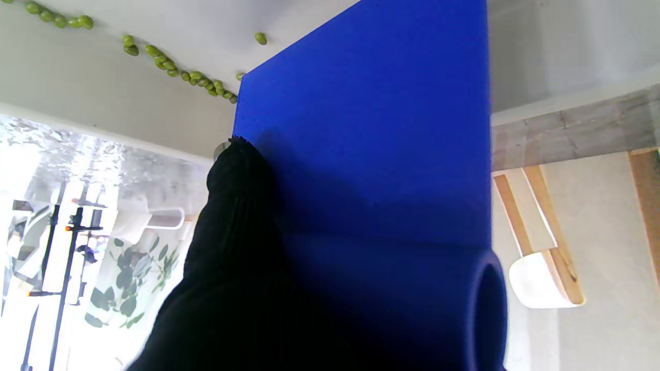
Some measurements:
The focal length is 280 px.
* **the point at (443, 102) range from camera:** 6.6cm
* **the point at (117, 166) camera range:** 35.4cm
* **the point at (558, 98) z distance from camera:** 10.1cm
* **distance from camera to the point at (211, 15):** 11.8cm
